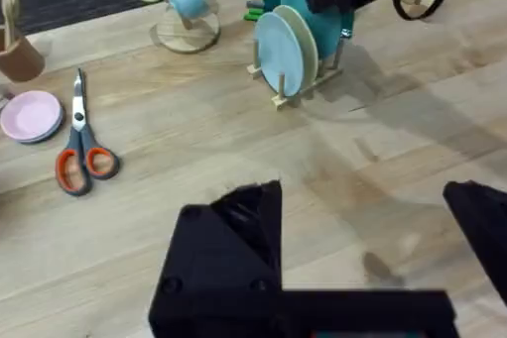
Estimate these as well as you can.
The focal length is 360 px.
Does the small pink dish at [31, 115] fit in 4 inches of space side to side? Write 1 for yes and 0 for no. 1
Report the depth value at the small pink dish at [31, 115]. 20.1 inches, roughly.
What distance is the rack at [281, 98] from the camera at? Approximately 20.6 inches.
